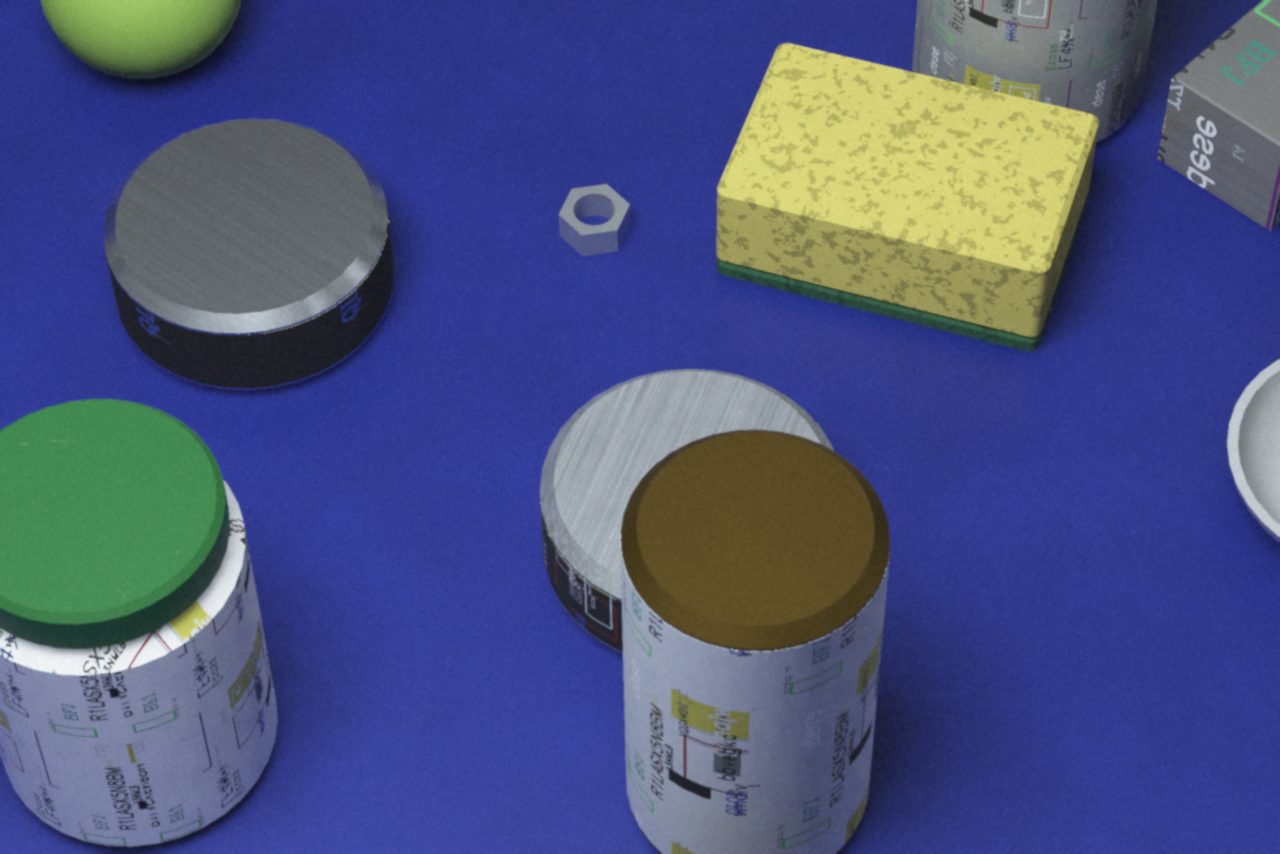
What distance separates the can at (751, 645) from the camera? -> Seen from the camera, the can at (751, 645) lies at a depth of 77.5 centimetres.
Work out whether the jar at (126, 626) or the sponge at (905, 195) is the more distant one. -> Of the pair the jar at (126, 626) and the sponge at (905, 195), the one farther out is the sponge.
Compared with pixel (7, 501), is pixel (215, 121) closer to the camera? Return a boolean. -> false
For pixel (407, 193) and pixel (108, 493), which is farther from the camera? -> From the camera's viewpoint, the farther of pixel (407, 193) and pixel (108, 493) is pixel (407, 193).
